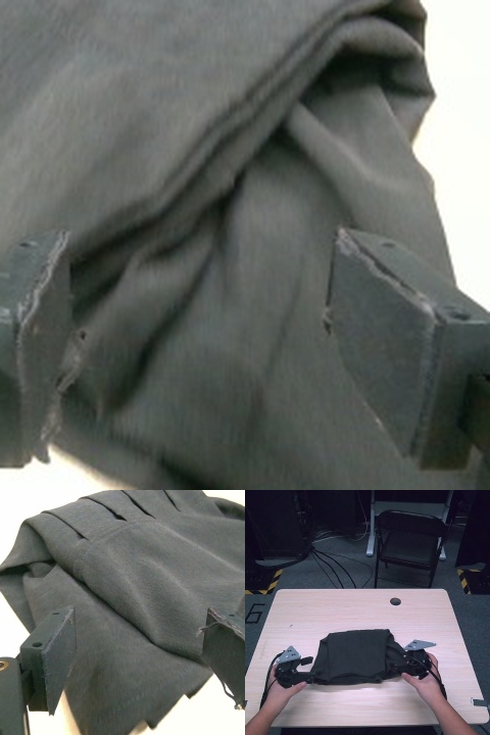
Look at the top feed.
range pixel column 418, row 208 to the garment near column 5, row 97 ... 14.9 cm
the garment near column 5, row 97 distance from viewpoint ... 17.7 cm
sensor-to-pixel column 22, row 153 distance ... 16.5 cm
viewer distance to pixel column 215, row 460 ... 12.8 cm
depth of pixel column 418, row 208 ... 18.6 cm
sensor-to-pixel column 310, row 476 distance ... 12.9 cm
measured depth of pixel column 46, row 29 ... 18.6 cm
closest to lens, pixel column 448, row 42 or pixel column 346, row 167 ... pixel column 346, row 167
